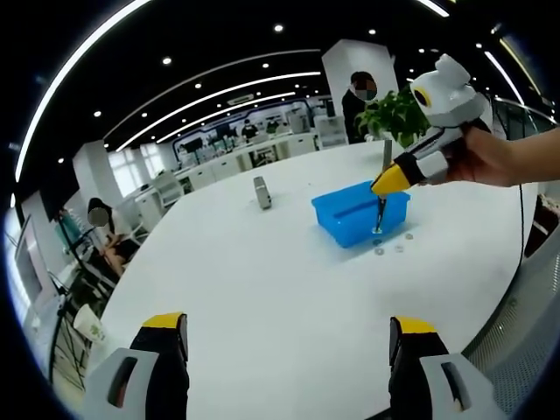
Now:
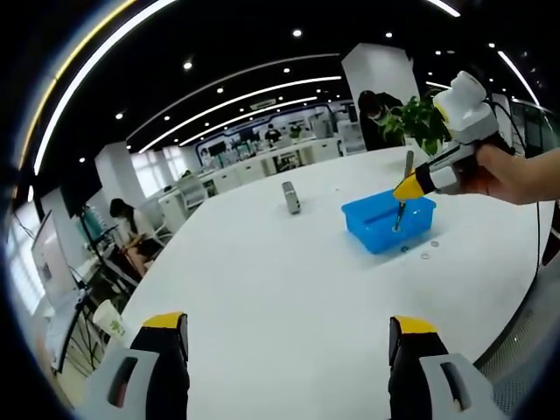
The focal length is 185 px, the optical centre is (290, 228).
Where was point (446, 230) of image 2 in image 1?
[421, 222]
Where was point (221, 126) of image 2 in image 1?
[199, 122]
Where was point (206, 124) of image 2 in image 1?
[183, 120]
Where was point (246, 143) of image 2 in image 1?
[222, 138]
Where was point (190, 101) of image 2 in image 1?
[168, 97]
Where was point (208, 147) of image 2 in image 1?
[185, 143]
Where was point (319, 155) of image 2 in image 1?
[295, 150]
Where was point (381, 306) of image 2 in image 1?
[352, 302]
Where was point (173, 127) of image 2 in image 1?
[151, 124]
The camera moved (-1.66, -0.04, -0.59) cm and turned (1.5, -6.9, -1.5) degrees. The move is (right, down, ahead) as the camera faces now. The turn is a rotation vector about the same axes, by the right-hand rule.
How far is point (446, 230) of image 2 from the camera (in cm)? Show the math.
In image 1: (421, 222)
Lens distortion: too large to triangulate
Depth by eye: about 27.0 cm
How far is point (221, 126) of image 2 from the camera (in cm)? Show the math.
In image 1: (199, 122)
Lens distortion: too large to triangulate
Depth by eye: about 453.1 cm
